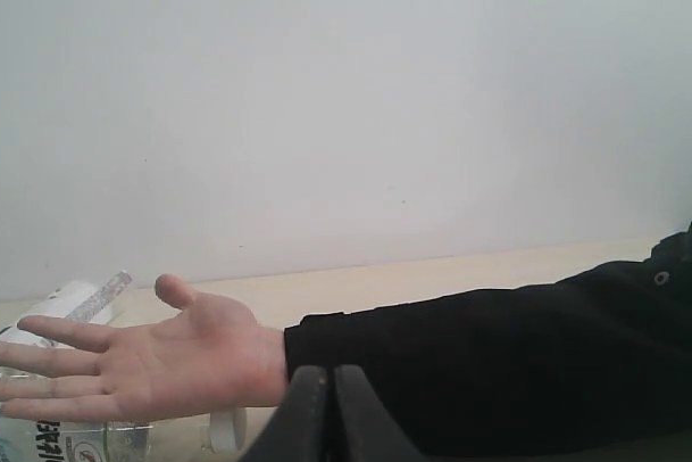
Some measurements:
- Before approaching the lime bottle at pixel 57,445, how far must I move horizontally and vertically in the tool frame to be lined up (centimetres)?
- Move the gripper 17.8 cm to the left and 18.4 cm down.
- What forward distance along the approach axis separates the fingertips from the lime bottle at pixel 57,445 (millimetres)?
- Estimated 212 mm.
